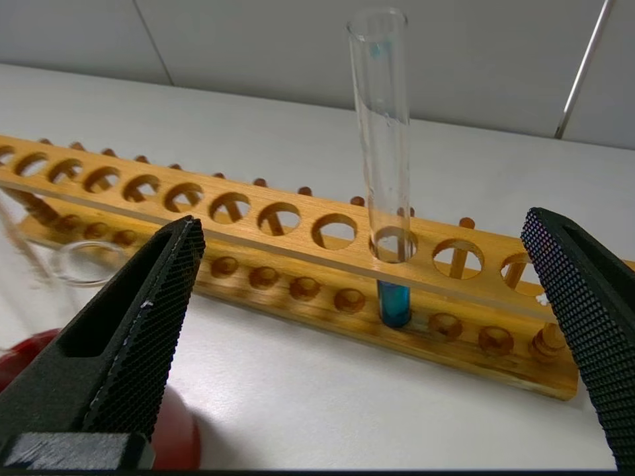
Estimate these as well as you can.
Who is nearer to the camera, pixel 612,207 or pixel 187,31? Pixel 612,207
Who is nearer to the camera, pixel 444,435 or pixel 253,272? Pixel 444,435
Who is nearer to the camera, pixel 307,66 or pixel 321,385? Pixel 321,385
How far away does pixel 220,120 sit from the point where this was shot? 427 mm
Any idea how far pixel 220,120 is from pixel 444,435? 339 mm
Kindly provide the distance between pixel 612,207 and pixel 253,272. 260 mm
